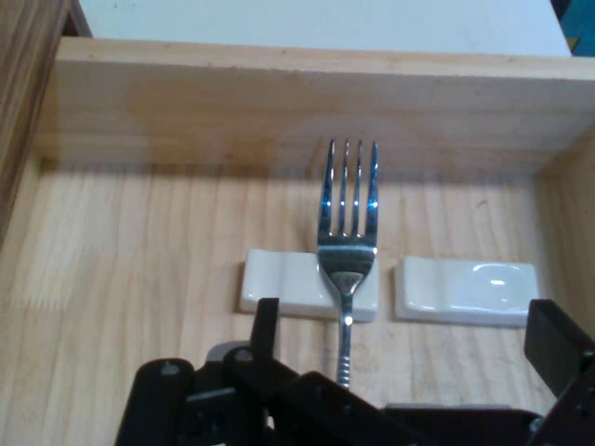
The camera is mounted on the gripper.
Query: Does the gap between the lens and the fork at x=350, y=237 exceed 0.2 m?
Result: yes
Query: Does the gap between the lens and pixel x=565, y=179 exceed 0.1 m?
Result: yes
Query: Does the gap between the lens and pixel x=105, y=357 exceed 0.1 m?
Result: yes
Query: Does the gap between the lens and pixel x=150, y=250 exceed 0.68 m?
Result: no
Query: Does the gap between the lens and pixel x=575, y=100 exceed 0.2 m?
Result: yes
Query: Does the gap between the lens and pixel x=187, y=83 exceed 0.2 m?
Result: yes
